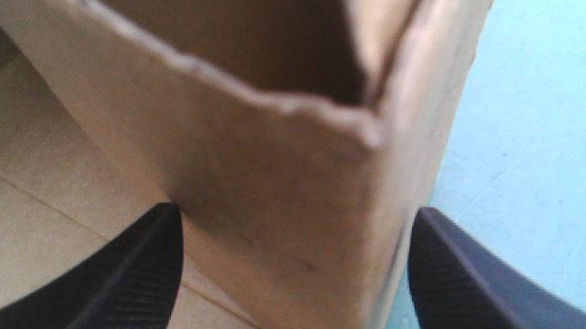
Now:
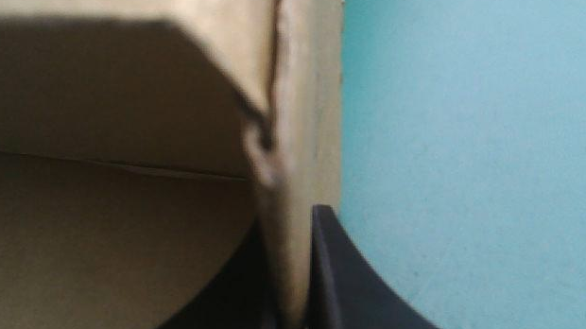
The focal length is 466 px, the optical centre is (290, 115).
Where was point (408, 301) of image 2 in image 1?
[495, 177]
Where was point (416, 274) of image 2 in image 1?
[504, 155]
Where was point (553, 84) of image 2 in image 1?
out of view
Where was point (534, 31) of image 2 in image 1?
out of view
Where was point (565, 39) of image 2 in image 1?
out of view
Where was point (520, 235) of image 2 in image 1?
out of view
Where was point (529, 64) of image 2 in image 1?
out of view
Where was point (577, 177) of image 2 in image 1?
out of view
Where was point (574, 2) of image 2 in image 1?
out of view
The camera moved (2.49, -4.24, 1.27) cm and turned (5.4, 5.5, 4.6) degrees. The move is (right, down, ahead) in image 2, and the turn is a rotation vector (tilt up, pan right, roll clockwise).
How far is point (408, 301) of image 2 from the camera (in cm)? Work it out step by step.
In image 1: (495, 177)
Lens distortion: small
Without the rotation = (495, 177) rotated by (-5.4, -5.5, -4.6) degrees = (452, 205)
Parallax in y = 205 − 301 = -96 px
Pixels from centre = 205 − 115 = 90 px
Depth = (focal length × move down − pixels from centre × move ahead) / parallax = (466 × (-4.24) − 90 × 1.27) / (-96) = (-1975.84 − 114.3) / (-96) = -2090.14 / (-96) = 21.8 cm
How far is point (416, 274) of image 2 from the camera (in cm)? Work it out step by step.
In image 1: (504, 155)
Lens distortion: small
Without the rotation = (504, 155) rotated by (-5.4, -5.5, -4.6) degrees = (458, 182)
Parallax in y = 182 − 274 = -92 px
Pixels from centre = 182 − 115 = 67 px
Depth = (focal length × move down − pixels from centre × move ahead) / parallax = (466 × (-4.24) − 67 × 1.27) / (-92) = (-1975.84 − 85.09) / (-92) = -2060.93 / (-92) = 22.4 cm
